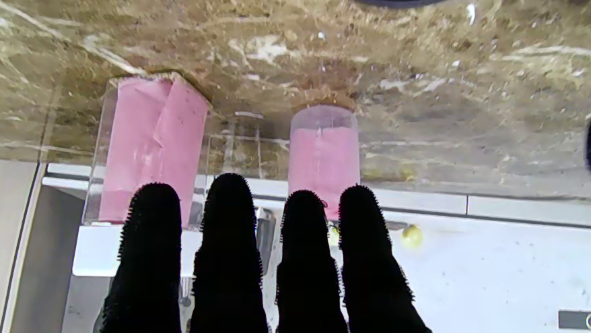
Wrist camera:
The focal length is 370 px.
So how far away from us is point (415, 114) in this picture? 31 centimeters
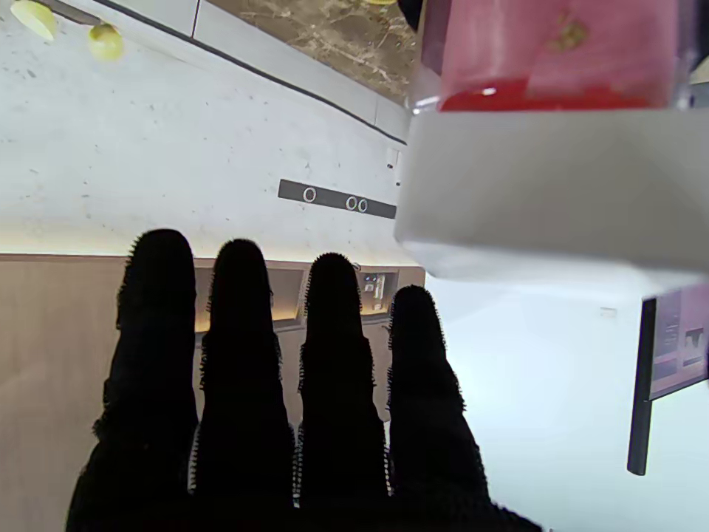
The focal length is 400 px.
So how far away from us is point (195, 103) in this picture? 61 centimeters
